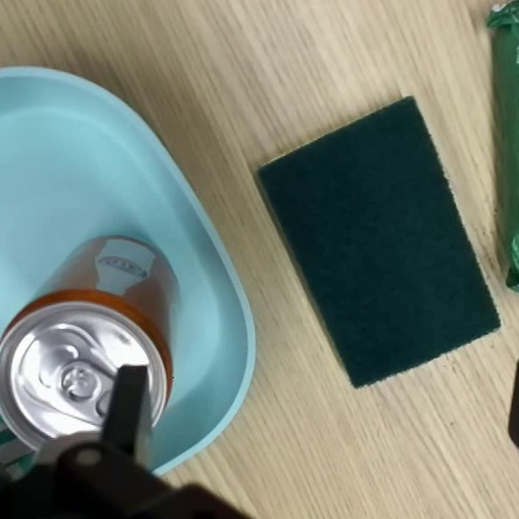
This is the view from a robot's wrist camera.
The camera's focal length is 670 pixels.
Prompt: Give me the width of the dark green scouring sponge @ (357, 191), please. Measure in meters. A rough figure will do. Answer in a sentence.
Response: A grasp on the dark green scouring sponge @ (357, 191) requires a jaw opening of about 0.07 m.

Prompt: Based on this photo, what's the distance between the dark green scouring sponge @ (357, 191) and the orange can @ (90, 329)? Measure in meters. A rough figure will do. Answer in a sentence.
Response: The distance of the dark green scouring sponge @ (357, 191) from the orange can @ (90, 329) is about 0.14 m.

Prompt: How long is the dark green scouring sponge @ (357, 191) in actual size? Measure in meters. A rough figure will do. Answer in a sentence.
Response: The length of the dark green scouring sponge @ (357, 191) is about 0.11 m.

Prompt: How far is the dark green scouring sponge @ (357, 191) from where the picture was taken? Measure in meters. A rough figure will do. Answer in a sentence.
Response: The distance between the lens and the dark green scouring sponge @ (357, 191) is 0.28 m.

